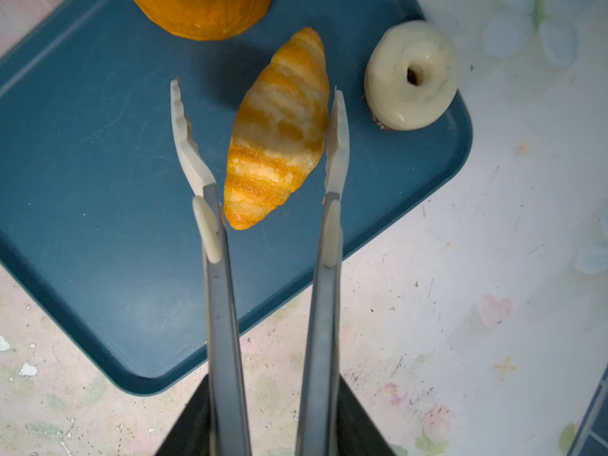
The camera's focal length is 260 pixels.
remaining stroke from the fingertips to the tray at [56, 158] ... 154 mm
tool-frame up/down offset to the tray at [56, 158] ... Up by 48 mm
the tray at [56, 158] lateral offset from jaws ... Left by 170 mm
